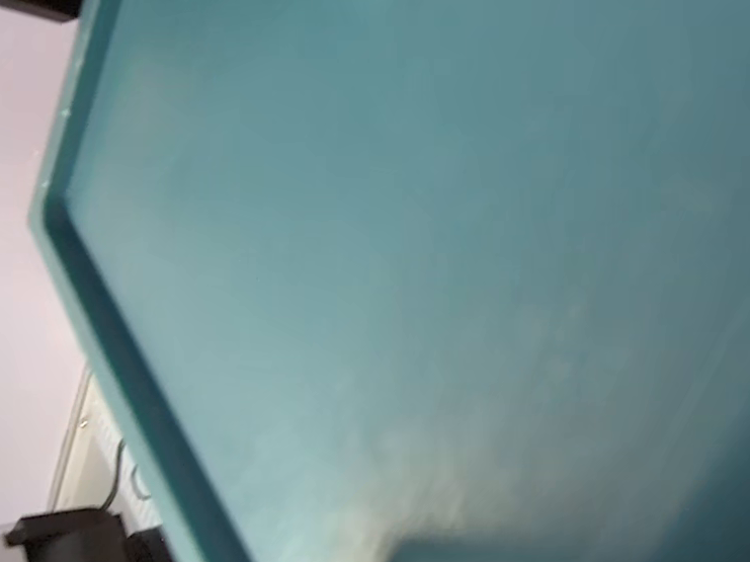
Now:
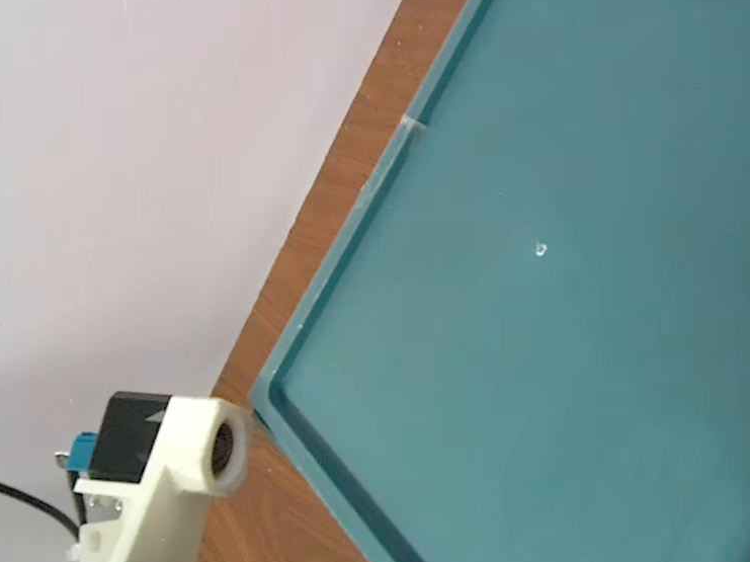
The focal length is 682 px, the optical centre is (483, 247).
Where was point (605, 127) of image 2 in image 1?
out of view
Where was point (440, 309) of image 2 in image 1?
out of view
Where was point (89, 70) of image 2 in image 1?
out of view
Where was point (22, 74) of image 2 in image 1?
out of view
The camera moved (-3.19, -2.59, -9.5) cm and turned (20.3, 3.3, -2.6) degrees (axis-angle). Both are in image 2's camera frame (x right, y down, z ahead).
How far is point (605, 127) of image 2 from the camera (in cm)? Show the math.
Match in image 1: out of view, so can't triangulate
Estimated depth ≈ 21.7 cm
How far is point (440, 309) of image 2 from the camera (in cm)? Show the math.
Match in image 1: out of view, so can't triangulate
Estimated depth ≈ 23.2 cm
